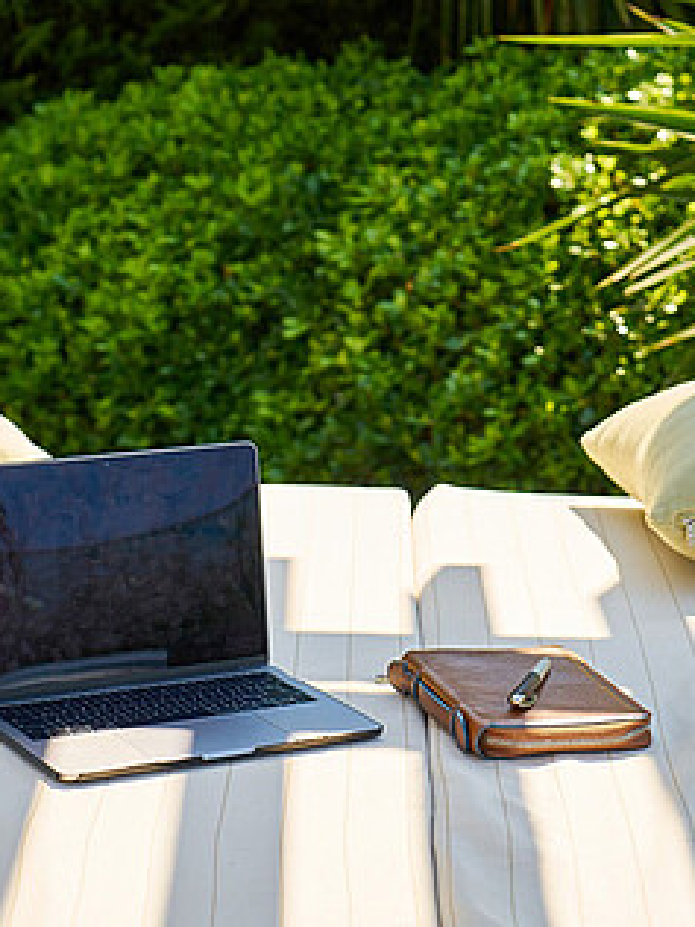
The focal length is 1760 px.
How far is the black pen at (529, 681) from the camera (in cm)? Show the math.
Edges: (552, 659), (513, 709)
Actual span across the line of sight ≈ 6.5 cm
Span in pixels = √((552 - 513)² + (709 - 659)²) = 63 px
Distance from the camera = focal length · actual span / span in pixels = 1760 · 6.5 / 63 = 181.6 cm
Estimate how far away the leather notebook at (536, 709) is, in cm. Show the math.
Edges: (419, 708), (647, 708)
Actual span across the line of sight ≈ 23.3 cm
Span in pixels = 647 - 419 = 228 px
Distance from the camera = focal length · actual span / span in pixels = 1760 · 23.3 / 228 = 179.9 cm
